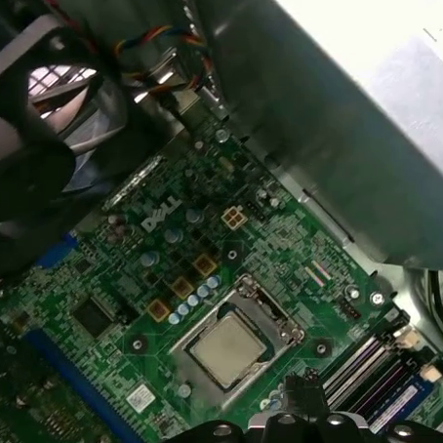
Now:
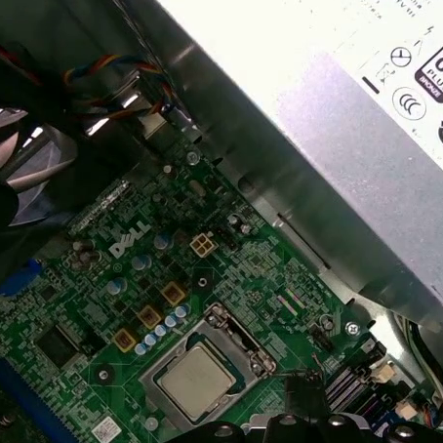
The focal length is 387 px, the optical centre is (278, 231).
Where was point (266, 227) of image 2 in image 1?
[293, 202]
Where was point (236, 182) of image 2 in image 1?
[263, 159]
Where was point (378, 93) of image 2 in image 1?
[436, 42]
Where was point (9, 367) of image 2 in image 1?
[46, 337]
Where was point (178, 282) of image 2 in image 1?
[208, 254]
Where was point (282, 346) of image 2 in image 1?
[309, 316]
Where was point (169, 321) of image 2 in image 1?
[201, 291]
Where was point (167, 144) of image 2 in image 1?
[197, 122]
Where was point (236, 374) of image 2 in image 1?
[266, 342]
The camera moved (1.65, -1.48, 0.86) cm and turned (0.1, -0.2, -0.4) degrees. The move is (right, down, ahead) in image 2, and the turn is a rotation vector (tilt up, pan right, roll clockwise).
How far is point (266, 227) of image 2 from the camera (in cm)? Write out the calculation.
Match in image 1: (293, 202)
Lens distortion: small
Without the rotation = (293, 202) rotated by (-0.1, 0.2, 0.4) degrees = (295, 203)
Parallax in x = 295 - 266 = 29 px
Pixels from centre = 295 - 278 = 17 px
Depth = (focal length * move right - pixels from centre * move ahead) / parallax = (387 * 1.65 - 17 * 0.86) / 29 = (638.55 - 14.62) / 29 = 623.93 / 29 = 21.5 cm
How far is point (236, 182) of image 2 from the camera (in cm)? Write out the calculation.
Match in image 1: (263, 159)
Lens distortion: small
Without the rotation = (263, 159) rotated by (-0.1, 0.2, 0.4) degrees = (265, 160)
Parallax in x = 265 - 236 = 29 px
Pixels from centre = 265 - 278 = -13 px
Depth = (focal length * move right - pixels from centre * move ahead) / parallax = (387 * 1.65 - (-13) * 0.86) / 29 = (638.55 - (-11.18)) / 29 = 649.73 / 29 = 22.4 cm
